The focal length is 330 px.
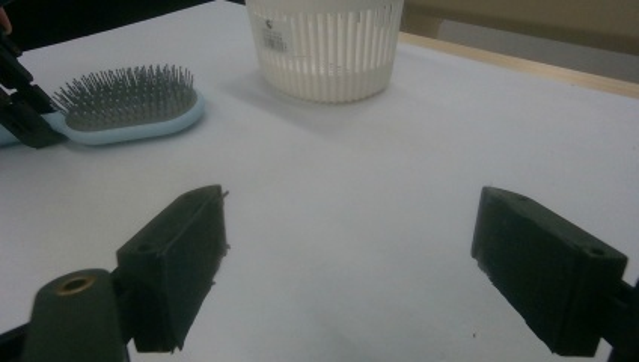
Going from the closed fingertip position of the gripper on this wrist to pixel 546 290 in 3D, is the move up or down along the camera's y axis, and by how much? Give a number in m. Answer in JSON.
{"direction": "down", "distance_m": 0.018}

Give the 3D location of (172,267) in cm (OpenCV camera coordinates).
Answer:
(-3.0, 1.8, 6.6)

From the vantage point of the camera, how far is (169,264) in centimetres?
6.5

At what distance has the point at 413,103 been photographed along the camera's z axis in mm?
316

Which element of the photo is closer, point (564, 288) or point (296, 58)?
point (564, 288)

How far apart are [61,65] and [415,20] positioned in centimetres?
162.1

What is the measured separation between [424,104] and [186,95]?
220 millimetres

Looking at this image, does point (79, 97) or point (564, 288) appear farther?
point (79, 97)

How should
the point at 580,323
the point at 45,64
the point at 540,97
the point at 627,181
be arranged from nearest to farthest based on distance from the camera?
1. the point at 580,323
2. the point at 627,181
3. the point at 540,97
4. the point at 45,64

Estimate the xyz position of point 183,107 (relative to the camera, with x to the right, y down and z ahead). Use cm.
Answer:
(-11.8, -6.3, 28.4)

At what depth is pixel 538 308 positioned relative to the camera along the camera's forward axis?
2.97 inches

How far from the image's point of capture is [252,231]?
20.8cm

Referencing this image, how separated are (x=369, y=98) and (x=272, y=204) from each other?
162 mm

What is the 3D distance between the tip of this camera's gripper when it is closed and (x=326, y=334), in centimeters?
8.4

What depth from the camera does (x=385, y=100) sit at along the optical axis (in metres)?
0.32

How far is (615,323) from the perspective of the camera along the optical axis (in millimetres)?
63

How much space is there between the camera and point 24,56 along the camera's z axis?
418mm

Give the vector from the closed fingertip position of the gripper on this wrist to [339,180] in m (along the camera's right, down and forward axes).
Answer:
(0.006, -0.007, 0.128)

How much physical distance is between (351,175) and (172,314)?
188 millimetres

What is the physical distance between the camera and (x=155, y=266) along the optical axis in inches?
2.48

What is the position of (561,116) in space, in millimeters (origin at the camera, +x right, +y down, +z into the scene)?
(219, -58, 293)

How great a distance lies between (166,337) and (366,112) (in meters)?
0.27

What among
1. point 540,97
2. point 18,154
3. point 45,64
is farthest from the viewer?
point 45,64

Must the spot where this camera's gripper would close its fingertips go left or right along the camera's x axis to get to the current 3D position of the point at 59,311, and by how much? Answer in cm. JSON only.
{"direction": "left", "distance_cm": 5.1}

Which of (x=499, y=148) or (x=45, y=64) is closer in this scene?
(x=499, y=148)

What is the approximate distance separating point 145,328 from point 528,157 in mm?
276

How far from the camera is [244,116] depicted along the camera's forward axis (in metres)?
0.30
